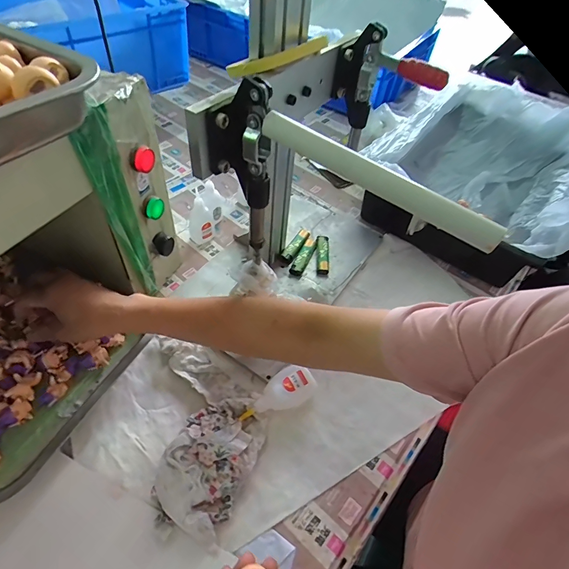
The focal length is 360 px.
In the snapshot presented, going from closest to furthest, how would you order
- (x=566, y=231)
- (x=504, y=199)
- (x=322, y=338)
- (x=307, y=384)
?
(x=322, y=338) < (x=307, y=384) < (x=566, y=231) < (x=504, y=199)

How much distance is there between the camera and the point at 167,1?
68.5cm

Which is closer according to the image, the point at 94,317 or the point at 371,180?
the point at 371,180

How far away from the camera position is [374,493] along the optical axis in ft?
1.309

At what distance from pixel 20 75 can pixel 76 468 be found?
0.369m

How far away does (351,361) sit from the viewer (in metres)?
0.343

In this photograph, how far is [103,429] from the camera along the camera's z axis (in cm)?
41.2

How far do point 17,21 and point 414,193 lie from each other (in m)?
0.833

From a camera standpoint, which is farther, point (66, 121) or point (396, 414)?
point (396, 414)

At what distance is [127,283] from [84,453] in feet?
0.683

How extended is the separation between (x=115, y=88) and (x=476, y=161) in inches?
28.14

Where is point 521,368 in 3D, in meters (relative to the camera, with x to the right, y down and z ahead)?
(0.149, 0.053, 0.228)

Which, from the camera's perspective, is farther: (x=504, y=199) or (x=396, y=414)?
(x=504, y=199)

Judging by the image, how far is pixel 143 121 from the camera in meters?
0.393

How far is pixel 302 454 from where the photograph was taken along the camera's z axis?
417 mm

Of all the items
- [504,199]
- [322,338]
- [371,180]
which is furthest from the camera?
[504,199]

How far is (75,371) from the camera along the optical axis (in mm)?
430

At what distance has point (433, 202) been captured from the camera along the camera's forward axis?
0.857 feet

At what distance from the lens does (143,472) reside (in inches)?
15.19

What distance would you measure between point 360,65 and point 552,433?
417 millimetres

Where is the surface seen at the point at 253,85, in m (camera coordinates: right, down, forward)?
(-0.023, -0.150, 0.273)

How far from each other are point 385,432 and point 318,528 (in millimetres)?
134

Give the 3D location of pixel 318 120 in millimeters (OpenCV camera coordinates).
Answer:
(87, -419, 925)
